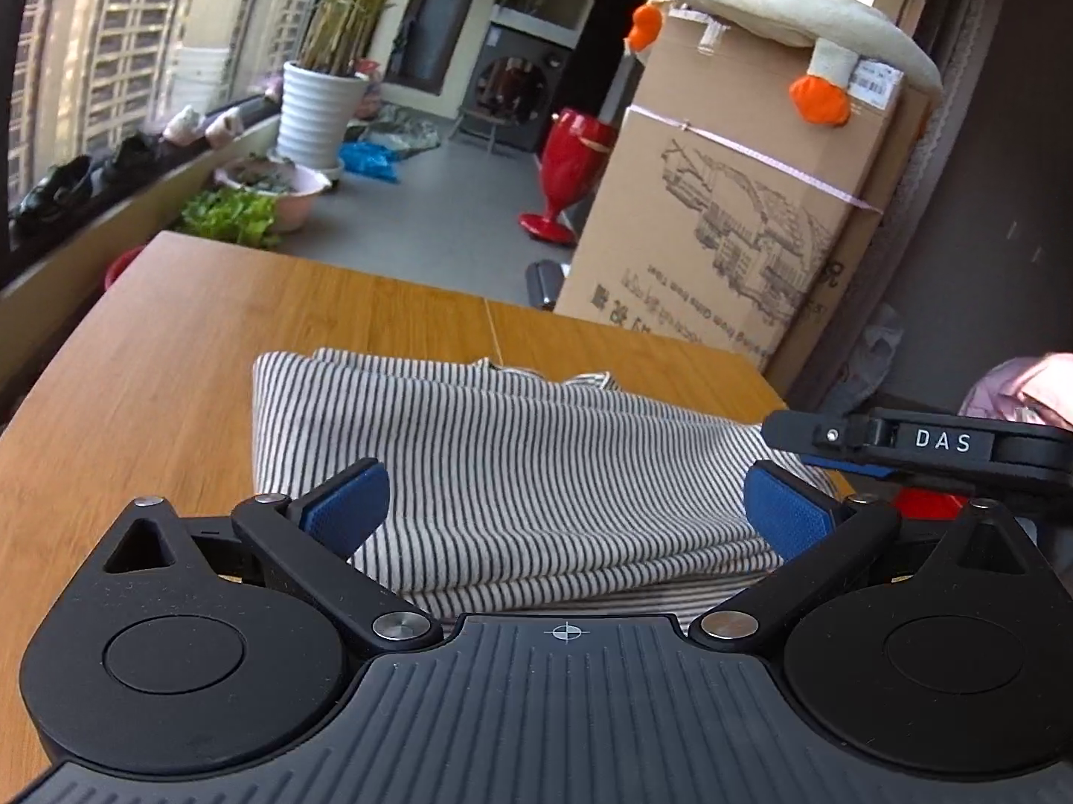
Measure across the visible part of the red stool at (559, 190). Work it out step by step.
Real span ≈ 53.4 cm
Endpoints: (539, 240), (590, 116)
Apparent span = √((590 − 539)² + (240 − 116)²) = 134 px
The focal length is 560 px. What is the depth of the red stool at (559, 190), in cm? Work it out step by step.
Distance = focal length × real span / apparent span = 560 × 53.4 / 134 = 223.2 cm
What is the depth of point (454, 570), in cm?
17.1
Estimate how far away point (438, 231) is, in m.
1.951
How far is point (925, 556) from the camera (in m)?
0.079
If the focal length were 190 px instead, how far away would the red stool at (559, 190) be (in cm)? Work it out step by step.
Distance = focal length × real span / apparent span = 190 × 53.4 / 134 = 75.7 cm
